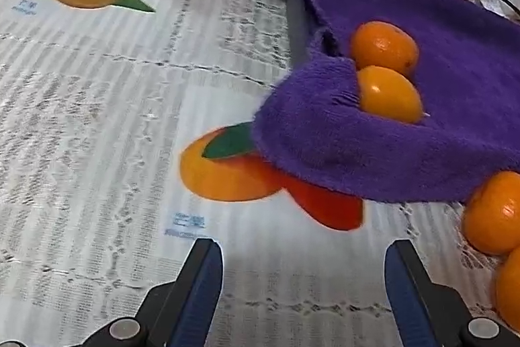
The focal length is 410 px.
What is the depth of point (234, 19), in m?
0.254
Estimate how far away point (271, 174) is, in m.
0.175
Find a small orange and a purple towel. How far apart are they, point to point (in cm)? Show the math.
Small orange: pixel (379, 42), depth ≈ 23.1 cm
Purple towel: pixel (491, 82), depth ≈ 31.6 cm
Gap in the image plane ≈ 11.3 cm
Depth gap = 31.6 - 23.1 = 8.5 cm
Straight-line distance = √(gap in the image plane² + depth gap²) = √(11.3² + 8.5²) = 14.1 cm
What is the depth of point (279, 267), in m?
0.147
